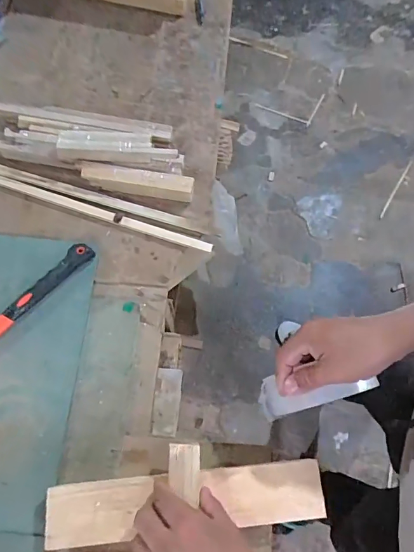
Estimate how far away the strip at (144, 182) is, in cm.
61.0
